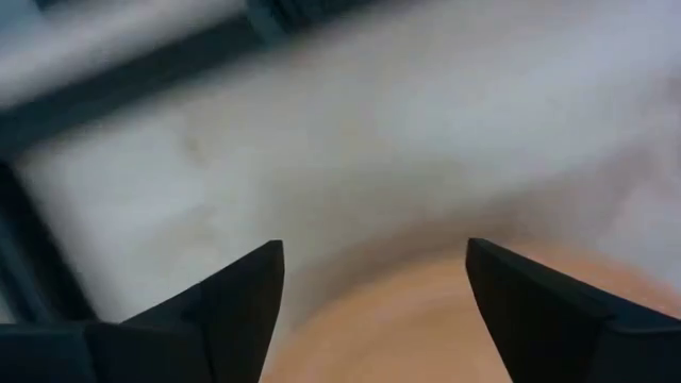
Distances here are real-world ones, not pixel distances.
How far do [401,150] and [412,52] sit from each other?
0.043 m

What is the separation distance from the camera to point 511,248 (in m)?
0.168

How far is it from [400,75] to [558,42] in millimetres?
71

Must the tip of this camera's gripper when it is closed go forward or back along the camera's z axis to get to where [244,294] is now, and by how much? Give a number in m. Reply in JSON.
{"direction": "back", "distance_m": 0.036}

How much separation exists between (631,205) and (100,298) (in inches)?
10.46

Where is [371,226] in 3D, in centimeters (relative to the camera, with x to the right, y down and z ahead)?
(1.3, 1.5, 16.6)

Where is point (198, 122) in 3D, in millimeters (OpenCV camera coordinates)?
(-67, -33, 157)

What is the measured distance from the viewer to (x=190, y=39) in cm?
13.8

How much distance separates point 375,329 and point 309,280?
1.67 inches

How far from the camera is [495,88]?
15.5 centimetres

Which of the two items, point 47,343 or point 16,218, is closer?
point 47,343

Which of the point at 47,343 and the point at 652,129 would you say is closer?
the point at 47,343

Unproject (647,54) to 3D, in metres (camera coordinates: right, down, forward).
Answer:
(0.135, -0.063, 0.152)

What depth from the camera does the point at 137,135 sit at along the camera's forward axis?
158 mm

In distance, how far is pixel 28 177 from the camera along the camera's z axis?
161 millimetres

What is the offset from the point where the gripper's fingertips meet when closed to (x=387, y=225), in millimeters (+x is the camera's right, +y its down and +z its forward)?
(11, -5, 56)

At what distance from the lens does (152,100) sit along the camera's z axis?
15.6 centimetres

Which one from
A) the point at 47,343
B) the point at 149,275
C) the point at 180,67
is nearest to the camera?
the point at 47,343

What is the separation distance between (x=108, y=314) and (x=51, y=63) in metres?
0.120

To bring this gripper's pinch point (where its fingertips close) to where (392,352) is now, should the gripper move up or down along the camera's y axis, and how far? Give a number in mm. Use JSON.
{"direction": "down", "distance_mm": 62}

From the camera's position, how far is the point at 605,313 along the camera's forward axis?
0.060 m

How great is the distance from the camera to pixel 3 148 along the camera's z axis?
0.151 m

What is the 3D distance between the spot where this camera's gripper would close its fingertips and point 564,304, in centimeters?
5.5

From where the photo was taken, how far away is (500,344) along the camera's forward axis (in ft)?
0.289

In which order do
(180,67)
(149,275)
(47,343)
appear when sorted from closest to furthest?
(47,343) → (180,67) → (149,275)

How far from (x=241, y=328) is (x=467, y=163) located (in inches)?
4.96
